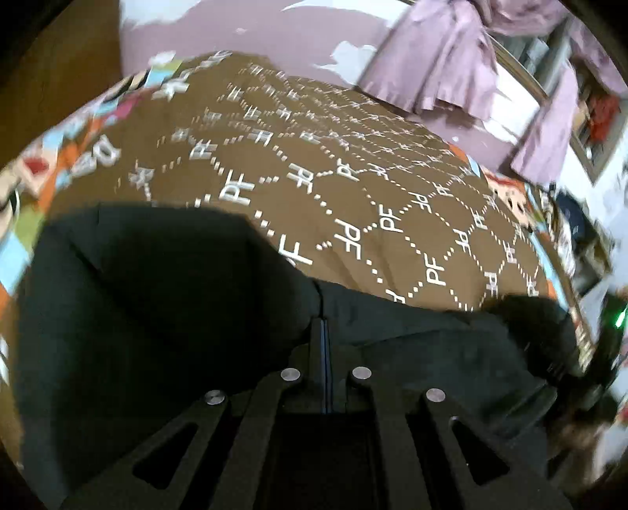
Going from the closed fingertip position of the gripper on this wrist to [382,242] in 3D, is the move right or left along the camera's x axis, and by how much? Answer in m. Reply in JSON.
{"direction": "right", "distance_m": 0.065}

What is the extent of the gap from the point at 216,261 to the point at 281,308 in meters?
0.041

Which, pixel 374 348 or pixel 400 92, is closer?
pixel 374 348

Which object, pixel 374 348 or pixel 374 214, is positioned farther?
pixel 374 214

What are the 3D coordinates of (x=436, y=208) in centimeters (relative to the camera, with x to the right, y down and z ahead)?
(15.5, -7.1, 27.5)

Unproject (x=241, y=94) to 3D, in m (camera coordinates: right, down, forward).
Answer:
(-0.136, -0.312, 0.346)

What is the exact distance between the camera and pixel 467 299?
0.226 meters

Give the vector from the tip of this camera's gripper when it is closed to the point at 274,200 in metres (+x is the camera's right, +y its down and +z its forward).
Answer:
(-0.032, -0.086, 0.056)

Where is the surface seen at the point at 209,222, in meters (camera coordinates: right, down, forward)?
(-0.060, -0.024, 0.125)

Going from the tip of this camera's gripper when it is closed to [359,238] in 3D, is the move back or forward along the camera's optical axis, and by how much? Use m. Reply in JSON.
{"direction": "forward", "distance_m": 0.082}

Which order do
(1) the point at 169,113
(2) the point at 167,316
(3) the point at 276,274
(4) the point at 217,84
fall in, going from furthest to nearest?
(4) the point at 217,84
(1) the point at 169,113
(3) the point at 276,274
(2) the point at 167,316

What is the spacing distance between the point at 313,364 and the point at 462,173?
1.446 ft

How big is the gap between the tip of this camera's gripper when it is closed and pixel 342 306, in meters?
0.020

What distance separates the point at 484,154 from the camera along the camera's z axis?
2.539ft

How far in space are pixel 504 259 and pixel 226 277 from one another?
341 millimetres

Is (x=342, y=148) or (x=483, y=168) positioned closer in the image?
(x=342, y=148)

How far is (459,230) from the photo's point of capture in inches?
10.39

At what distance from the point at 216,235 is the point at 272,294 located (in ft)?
0.148

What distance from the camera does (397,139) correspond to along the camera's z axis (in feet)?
1.552

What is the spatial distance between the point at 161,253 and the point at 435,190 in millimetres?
334

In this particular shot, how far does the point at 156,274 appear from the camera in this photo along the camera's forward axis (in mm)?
101

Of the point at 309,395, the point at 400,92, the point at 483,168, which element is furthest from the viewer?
the point at 483,168

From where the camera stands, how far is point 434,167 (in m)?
0.365

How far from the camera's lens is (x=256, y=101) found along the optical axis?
35.2cm

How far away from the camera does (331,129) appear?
1.341 feet

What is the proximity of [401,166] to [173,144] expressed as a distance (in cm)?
32.5

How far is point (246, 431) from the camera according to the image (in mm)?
51
